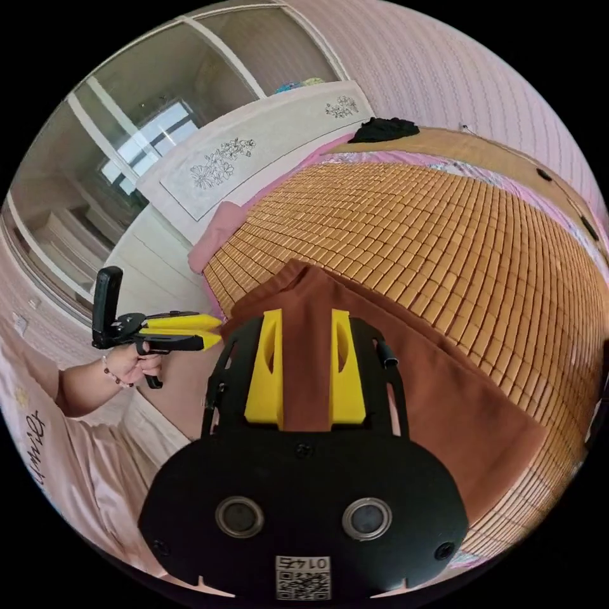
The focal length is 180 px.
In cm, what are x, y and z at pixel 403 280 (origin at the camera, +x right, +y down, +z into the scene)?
(19.2, -6.2, 31.7)

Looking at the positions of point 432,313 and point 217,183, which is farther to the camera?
point 217,183

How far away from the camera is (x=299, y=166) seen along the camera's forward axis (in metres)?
0.963

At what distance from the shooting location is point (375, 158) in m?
0.659

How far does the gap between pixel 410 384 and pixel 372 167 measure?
87.0cm

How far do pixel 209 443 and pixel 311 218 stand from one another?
0.631 meters

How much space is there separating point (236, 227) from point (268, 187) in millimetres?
450

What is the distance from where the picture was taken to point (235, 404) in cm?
6.2

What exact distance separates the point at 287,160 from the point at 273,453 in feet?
4.596

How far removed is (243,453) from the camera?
0.138ft

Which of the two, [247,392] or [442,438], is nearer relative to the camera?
[247,392]

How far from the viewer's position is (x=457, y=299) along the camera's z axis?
0.841 ft

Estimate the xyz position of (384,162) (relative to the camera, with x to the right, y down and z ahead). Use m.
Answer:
(0.365, -0.698, 0.603)

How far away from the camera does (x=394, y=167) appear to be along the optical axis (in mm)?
546

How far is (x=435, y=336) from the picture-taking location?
0.755 feet

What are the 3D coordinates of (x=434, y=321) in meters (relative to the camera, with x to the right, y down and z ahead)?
(0.223, 0.016, 0.259)

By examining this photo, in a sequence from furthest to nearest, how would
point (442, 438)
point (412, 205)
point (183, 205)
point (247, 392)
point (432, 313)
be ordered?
point (183, 205)
point (412, 205)
point (432, 313)
point (442, 438)
point (247, 392)

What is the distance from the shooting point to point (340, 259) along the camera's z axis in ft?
1.322

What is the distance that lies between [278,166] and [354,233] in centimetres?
96.2

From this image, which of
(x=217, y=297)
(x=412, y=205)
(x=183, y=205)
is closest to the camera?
(x=412, y=205)

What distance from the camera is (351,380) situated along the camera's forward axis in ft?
0.235

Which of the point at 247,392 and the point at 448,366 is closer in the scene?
the point at 247,392

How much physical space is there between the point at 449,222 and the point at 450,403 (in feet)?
1.373
